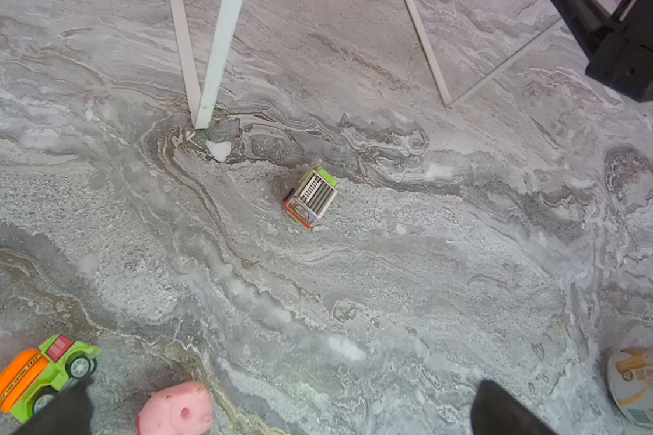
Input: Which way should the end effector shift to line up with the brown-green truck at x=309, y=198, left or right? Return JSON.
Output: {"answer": "right"}
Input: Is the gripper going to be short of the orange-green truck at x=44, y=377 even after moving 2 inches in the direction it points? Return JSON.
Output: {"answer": true}
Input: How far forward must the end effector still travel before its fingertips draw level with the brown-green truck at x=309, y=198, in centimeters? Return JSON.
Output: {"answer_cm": 19.8}
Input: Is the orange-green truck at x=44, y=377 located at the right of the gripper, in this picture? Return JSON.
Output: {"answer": false}
